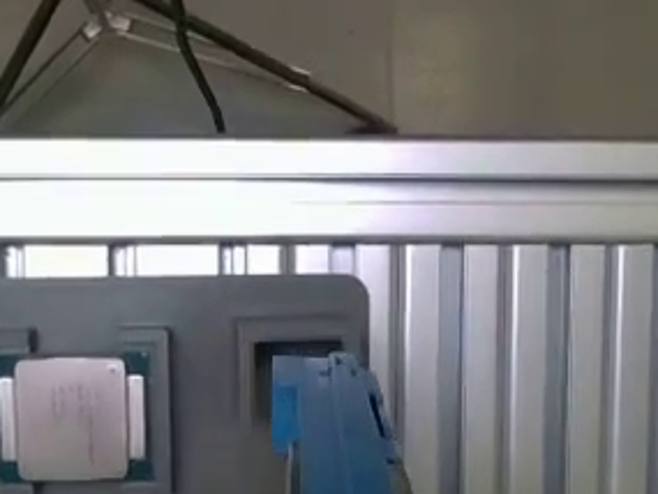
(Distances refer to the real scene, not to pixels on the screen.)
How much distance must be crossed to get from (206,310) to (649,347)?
0.167 meters

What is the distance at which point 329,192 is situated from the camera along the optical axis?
1.101 ft

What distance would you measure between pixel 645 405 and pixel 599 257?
0.193 ft

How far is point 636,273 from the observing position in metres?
0.351

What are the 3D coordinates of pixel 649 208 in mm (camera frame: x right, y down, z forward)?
(120, -14, 353)

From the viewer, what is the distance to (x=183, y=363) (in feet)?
1.032

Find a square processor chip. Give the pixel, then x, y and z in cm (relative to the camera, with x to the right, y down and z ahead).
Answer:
(75, 421), at (-8.5, 5.9, 30.0)

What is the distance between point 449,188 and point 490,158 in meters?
0.019

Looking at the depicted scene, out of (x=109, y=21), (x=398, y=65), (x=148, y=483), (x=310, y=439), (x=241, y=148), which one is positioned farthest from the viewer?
(x=398, y=65)

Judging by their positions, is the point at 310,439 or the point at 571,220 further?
the point at 571,220

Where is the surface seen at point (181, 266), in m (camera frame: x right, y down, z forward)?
(-0.053, 0.007, 0.327)

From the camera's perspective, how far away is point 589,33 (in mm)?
1184

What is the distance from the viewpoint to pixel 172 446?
311mm

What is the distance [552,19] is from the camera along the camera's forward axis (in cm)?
117.9

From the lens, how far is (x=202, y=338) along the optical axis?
0.316 meters

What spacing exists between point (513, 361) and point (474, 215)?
0.056m

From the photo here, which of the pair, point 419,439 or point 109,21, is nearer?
point 419,439

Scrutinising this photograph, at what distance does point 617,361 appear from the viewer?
0.349m
